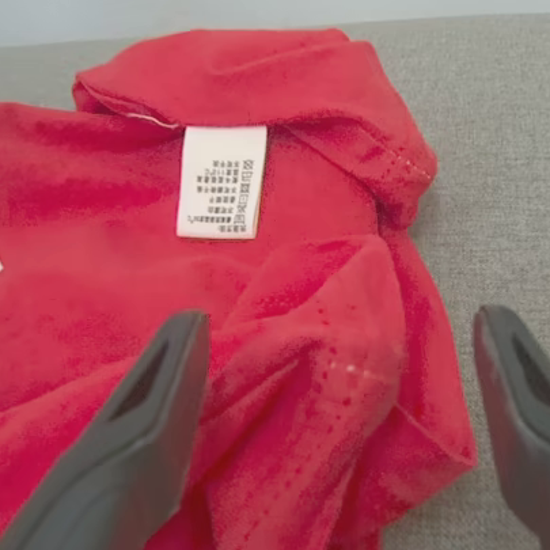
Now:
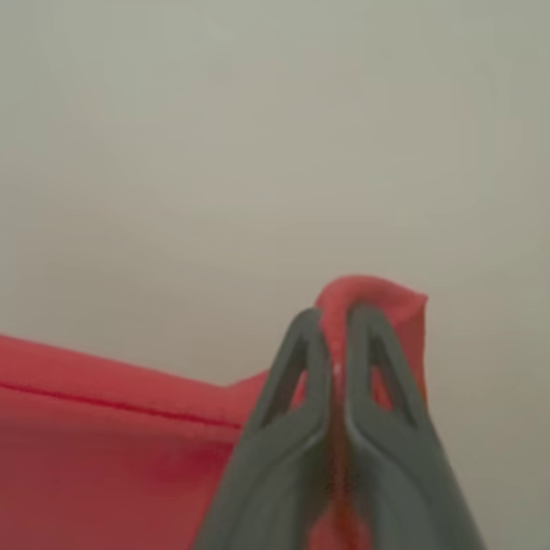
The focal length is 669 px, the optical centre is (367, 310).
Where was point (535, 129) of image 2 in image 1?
out of view
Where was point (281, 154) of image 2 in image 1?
out of view
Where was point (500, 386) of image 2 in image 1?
out of view
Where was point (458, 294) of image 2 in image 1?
out of view
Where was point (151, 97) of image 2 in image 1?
out of view
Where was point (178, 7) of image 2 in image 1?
out of view
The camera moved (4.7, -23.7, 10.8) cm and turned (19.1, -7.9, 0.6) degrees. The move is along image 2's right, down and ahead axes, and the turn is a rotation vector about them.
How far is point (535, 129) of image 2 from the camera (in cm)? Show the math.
Same point in image 1: out of view, so can't triangulate
Estimated depth: about 30.9 cm
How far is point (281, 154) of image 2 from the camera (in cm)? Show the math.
Same point in image 1: out of view, so can't triangulate
Estimated depth: about 34.3 cm
